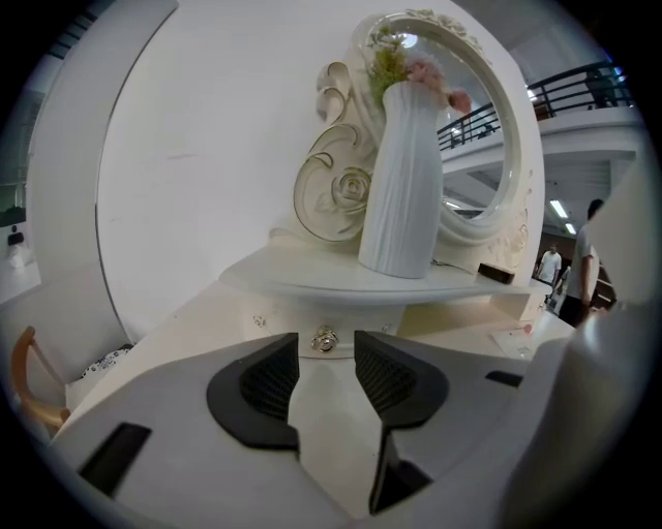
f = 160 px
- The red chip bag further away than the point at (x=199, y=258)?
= Not in view.
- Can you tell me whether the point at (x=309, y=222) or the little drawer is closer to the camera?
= little drawer
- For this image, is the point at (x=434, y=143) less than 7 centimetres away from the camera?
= Nope.
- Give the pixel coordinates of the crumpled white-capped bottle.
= No crumpled white-capped bottle in view.
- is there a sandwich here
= Nope.
